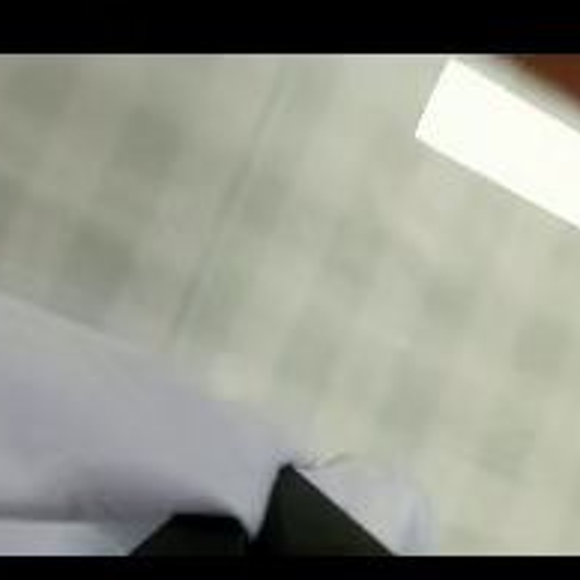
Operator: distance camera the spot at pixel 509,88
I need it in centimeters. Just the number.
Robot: 53.3
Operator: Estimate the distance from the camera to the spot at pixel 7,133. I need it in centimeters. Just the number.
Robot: 45.5
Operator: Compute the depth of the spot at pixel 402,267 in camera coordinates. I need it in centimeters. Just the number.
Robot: 50.1
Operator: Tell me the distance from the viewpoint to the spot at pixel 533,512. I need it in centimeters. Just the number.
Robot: 49.2
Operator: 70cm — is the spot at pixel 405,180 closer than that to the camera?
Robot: Yep
